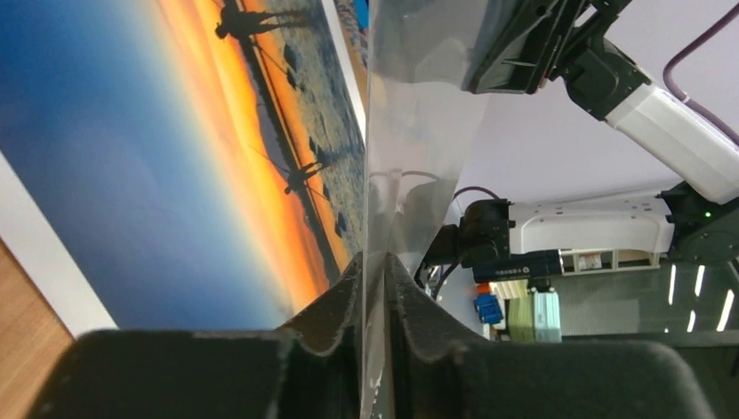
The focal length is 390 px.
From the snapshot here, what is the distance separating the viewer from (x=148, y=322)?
0.676 ft

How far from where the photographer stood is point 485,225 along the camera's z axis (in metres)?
0.528

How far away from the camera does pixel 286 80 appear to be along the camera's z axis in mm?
306

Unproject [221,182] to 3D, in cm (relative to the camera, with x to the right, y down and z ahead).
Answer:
(-9.5, -1.7, 25.1)

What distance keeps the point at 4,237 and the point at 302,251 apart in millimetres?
179

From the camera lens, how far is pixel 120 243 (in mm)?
198

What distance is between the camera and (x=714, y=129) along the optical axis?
392 millimetres

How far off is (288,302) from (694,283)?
5055 millimetres

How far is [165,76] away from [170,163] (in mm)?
50

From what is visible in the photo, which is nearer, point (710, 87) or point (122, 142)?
point (122, 142)

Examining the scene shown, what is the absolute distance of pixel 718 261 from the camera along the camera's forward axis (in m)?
0.445

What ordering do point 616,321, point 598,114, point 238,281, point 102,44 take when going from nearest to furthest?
point 102,44 < point 238,281 < point 598,114 < point 616,321

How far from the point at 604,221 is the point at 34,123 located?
0.545 metres

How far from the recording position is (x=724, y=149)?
39.1cm

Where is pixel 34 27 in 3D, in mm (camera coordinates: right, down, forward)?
(-150, -81, 175)

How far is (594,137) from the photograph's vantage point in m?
0.755

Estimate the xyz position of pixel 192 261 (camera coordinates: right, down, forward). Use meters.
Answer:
(-0.105, 0.031, 0.230)

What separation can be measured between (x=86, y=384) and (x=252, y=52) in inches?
11.22

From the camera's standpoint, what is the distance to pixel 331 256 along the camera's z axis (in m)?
0.339

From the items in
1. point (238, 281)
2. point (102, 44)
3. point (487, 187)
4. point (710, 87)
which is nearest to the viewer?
point (102, 44)

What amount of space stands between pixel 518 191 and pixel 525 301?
2930mm

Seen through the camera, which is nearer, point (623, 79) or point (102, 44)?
point (102, 44)

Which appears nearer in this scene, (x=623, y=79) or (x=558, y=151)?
(x=623, y=79)
